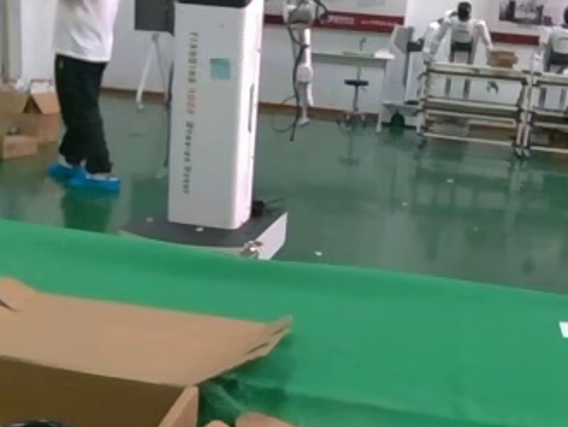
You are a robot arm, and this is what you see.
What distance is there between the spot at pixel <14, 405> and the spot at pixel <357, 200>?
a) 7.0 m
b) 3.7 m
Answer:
b
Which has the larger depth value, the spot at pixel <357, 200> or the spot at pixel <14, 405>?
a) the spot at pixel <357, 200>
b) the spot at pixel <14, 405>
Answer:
a
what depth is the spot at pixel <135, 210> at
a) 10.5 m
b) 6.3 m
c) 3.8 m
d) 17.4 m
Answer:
c
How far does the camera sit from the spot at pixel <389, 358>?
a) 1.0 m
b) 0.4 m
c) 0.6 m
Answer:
c
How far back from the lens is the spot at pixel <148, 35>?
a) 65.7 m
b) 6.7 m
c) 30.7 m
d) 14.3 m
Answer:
b
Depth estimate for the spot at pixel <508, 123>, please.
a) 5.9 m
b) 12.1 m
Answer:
a
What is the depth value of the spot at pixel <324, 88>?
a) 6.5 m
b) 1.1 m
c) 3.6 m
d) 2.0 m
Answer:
a
